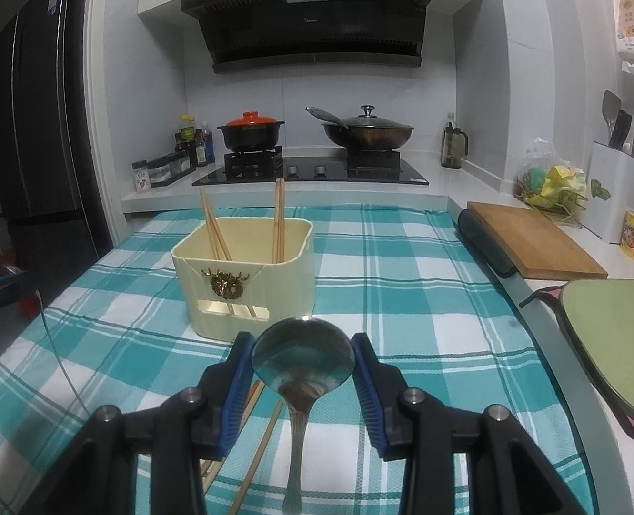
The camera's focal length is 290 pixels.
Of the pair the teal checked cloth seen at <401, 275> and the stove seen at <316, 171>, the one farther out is the stove.
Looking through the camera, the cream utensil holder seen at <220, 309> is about 344 mm away.
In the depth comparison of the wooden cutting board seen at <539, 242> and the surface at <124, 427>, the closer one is the surface at <124, 427>.
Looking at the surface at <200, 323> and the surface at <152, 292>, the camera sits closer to the surface at <200, 323>.
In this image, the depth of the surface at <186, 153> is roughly 1070 mm.
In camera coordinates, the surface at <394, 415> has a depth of 69 mm.
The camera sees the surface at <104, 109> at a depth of 656 mm.
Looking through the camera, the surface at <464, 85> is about 950 mm away.
